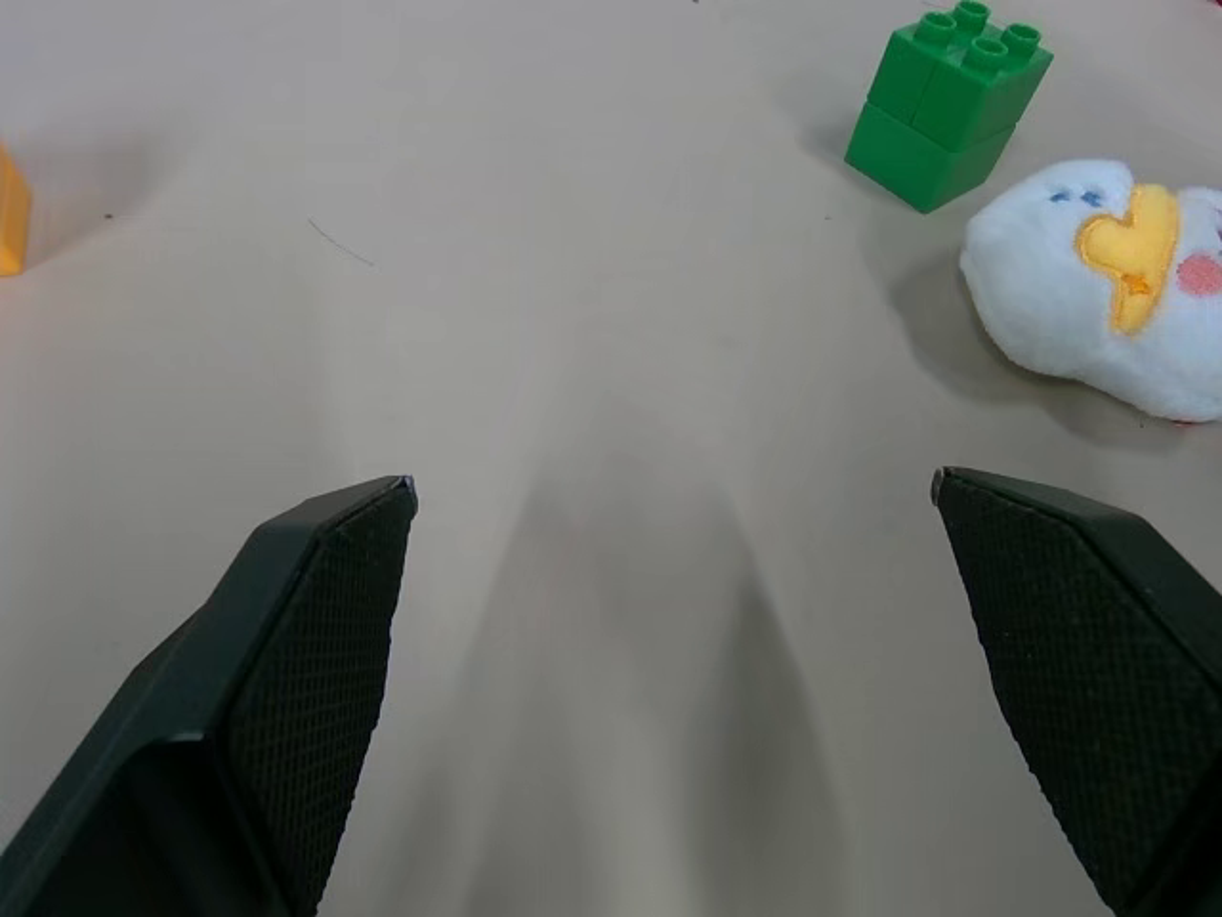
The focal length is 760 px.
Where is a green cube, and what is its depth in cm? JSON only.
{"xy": [951, 107], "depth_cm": 19.7}
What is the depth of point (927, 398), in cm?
17.8
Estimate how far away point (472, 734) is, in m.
0.12
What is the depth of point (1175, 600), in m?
0.06
